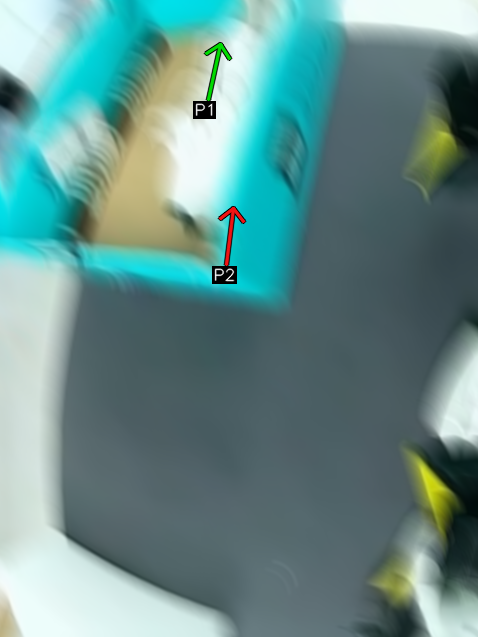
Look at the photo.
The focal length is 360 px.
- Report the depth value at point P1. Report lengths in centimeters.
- about 27.8cm
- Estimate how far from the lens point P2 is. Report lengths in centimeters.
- about 20.9cm
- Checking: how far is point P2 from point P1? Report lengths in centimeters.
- about 21.8cm
